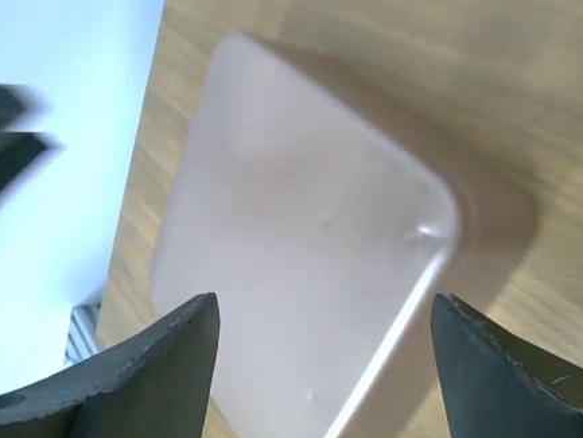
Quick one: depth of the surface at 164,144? Approx. 48.2 cm
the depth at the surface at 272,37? Approx. 36.0 cm
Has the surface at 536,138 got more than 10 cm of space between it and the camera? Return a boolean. True
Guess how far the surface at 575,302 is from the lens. Approx. 20.2 cm
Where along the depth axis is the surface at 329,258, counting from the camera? Approx. 21.9 cm
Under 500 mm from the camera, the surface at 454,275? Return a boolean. True
